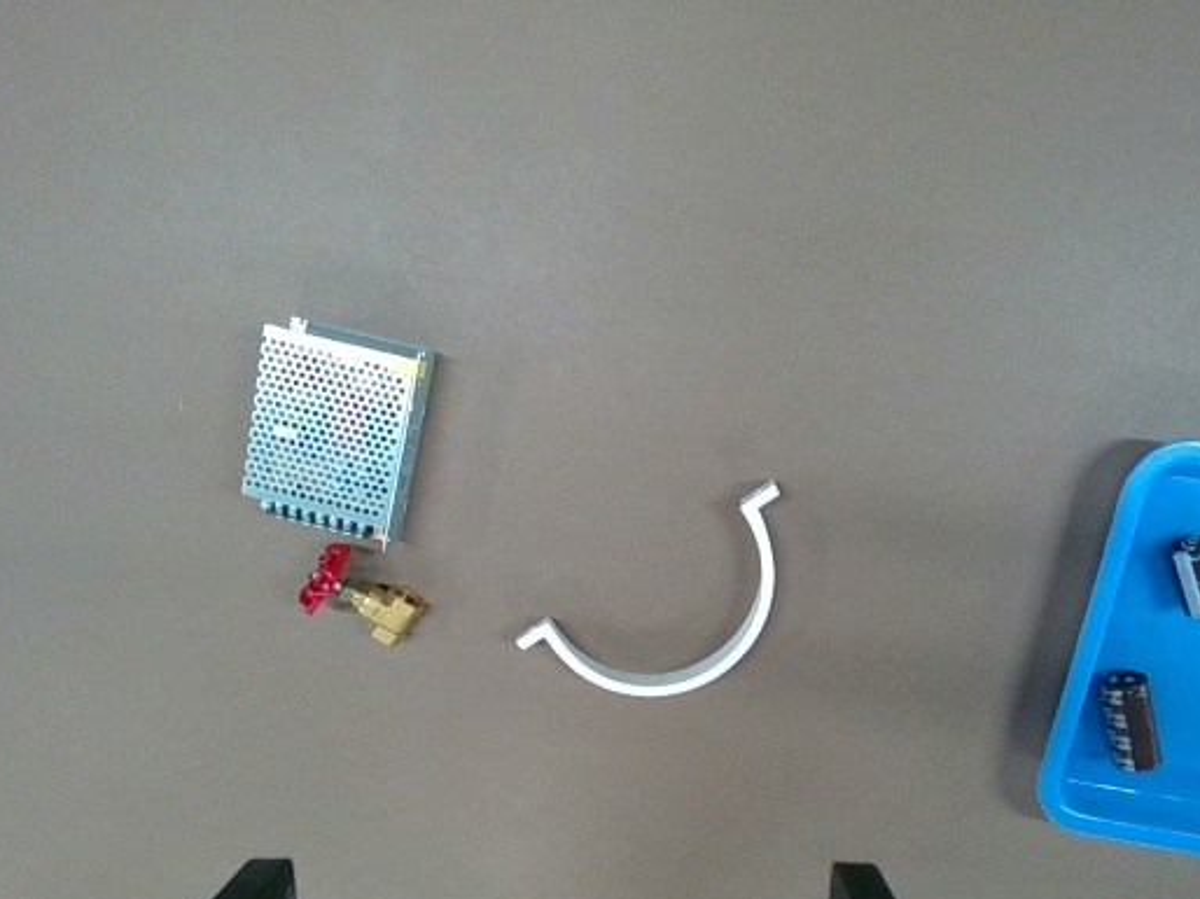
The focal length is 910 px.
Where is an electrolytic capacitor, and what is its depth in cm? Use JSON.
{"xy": [1121, 687], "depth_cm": 57.9}
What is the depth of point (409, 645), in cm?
63.4
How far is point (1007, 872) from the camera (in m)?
0.641
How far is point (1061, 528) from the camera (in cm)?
58.5
